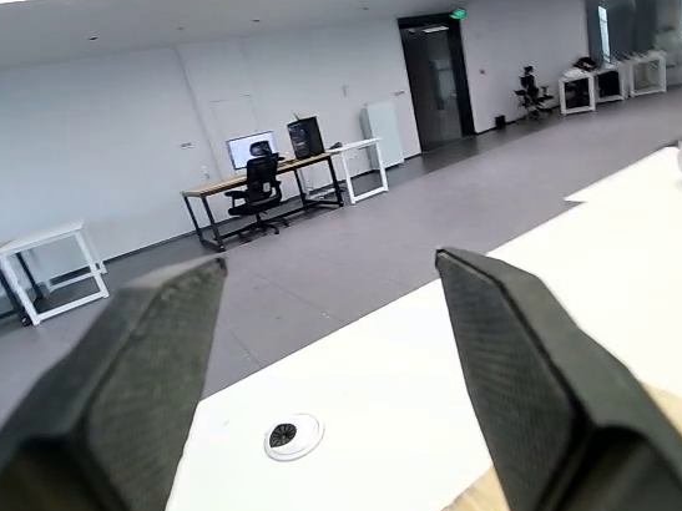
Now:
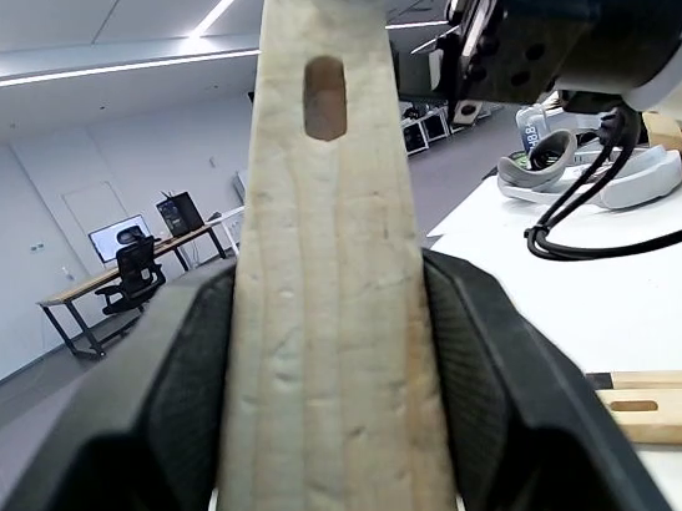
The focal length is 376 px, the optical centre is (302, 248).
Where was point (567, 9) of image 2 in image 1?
out of view
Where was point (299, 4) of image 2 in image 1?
out of view
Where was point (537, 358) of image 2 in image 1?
on the gripper
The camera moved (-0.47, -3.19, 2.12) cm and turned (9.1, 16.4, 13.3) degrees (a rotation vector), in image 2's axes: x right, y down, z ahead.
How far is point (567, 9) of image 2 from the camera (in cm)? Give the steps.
In image 1: out of view, so can't triangulate
Depth ~ 15.2 cm
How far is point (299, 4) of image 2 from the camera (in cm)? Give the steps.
In image 1: out of view, so can't triangulate
Depth ~ 10.6 cm
